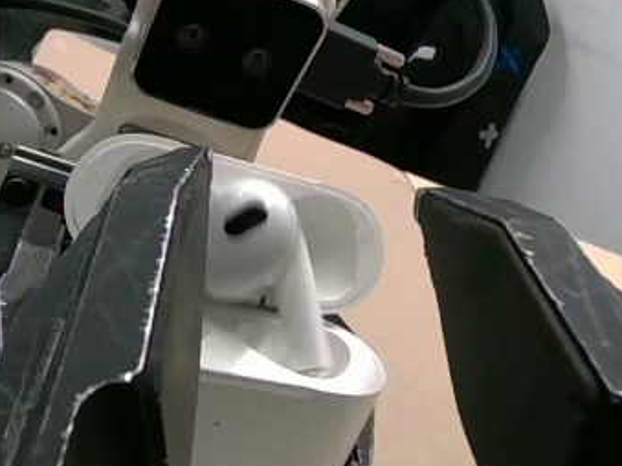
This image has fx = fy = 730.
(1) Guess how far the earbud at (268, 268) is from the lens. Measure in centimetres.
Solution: Roughly 12.5 cm
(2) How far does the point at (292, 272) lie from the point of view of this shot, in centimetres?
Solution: Roughly 12.7 cm
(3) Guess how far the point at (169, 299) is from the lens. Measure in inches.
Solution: Roughly 2.5 in
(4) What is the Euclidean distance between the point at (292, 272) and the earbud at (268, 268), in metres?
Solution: Roughly 0.005 m
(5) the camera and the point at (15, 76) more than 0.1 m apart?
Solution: Yes
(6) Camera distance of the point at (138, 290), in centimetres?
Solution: Roughly 6.4 cm
